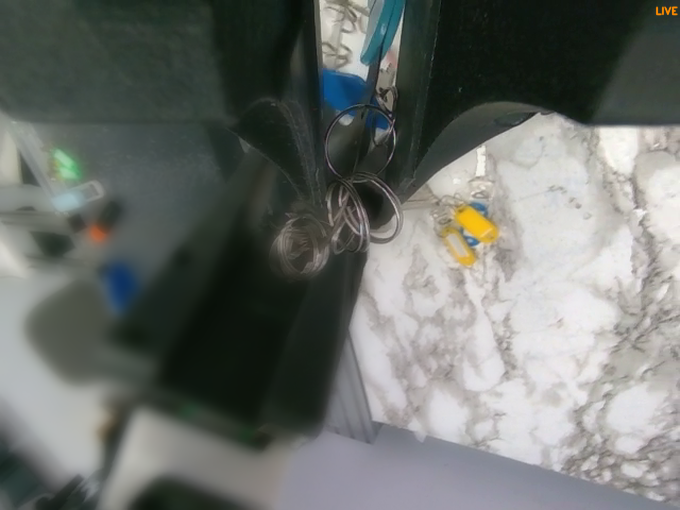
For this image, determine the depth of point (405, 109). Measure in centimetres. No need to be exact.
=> ~10 centimetres
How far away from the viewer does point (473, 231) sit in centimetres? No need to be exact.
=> ~40 centimetres
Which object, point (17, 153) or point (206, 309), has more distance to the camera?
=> Point (17, 153)
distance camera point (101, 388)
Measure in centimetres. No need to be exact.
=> ~236 centimetres
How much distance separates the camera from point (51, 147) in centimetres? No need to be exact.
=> ~68 centimetres
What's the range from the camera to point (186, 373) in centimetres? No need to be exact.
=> ~14 centimetres
